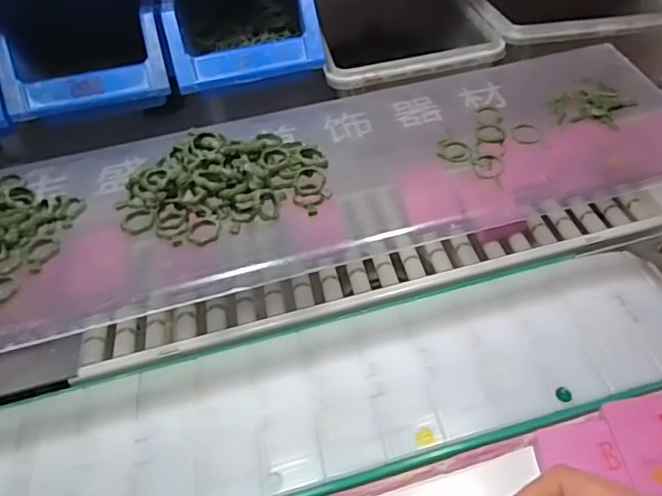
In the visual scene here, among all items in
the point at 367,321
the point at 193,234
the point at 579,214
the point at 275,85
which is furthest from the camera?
the point at 275,85

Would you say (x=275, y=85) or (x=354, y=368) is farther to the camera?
(x=275, y=85)

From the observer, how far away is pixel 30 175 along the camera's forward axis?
452mm

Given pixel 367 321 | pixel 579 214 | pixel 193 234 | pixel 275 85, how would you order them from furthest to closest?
pixel 275 85, pixel 579 214, pixel 367 321, pixel 193 234

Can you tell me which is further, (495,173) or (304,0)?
(304,0)

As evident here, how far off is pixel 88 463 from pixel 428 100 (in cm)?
35.0

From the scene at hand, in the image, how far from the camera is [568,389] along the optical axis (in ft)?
1.239

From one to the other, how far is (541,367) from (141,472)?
0.864ft

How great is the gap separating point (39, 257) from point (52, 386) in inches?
4.37

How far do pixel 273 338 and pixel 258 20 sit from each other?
28.9 cm

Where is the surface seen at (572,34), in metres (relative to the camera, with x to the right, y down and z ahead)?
(0.216, -0.191, 0.478)

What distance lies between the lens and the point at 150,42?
18.18 inches

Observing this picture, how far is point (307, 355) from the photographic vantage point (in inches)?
16.80

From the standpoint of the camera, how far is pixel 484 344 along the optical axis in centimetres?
40.6

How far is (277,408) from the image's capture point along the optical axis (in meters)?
0.402

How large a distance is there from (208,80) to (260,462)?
290 mm

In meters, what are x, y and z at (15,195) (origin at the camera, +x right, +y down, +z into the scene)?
(-0.214, -0.038, 0.419)

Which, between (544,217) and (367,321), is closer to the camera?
(367,321)

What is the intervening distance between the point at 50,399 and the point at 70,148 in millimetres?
342

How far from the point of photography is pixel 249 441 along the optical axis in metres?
0.388

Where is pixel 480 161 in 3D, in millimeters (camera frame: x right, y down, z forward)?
(107, -62, 398)

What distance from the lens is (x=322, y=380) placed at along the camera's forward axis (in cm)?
41.2

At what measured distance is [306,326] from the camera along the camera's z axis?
44.8cm
